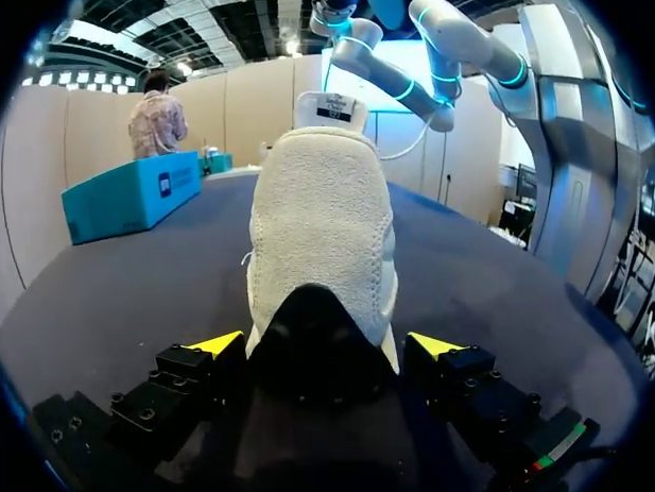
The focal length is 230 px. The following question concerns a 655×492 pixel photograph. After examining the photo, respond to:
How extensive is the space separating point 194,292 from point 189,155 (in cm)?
54.6

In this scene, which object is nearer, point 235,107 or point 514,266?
point 514,266

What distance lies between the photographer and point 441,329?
0.476 ft

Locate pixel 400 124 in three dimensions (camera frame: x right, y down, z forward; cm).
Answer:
(73.2, -121.5, 193.4)

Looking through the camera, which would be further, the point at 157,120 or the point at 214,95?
the point at 214,95

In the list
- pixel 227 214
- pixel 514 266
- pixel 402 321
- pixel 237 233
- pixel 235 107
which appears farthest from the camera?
pixel 235 107

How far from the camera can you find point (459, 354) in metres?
0.068

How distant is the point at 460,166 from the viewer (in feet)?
6.924

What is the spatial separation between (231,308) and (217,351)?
0.331 feet

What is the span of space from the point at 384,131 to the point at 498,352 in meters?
2.263

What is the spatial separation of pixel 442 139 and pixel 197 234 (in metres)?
2.479

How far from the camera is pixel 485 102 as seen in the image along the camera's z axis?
171.0 cm

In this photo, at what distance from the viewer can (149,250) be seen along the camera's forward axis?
26.1cm

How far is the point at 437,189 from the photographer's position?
224.6cm

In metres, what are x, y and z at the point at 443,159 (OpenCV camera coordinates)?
(1.261, -0.945, 2.095)

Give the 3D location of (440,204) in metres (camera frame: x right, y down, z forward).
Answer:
(0.267, -0.099, 0.481)

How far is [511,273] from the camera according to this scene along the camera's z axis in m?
0.209

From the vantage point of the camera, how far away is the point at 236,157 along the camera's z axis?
208.8 centimetres

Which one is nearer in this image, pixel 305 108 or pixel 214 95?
pixel 305 108

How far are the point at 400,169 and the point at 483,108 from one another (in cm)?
136.0

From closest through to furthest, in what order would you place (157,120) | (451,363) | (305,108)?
1. (451,363)
2. (305,108)
3. (157,120)

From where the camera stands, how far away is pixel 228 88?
1.766 metres

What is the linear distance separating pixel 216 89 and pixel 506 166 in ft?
11.361
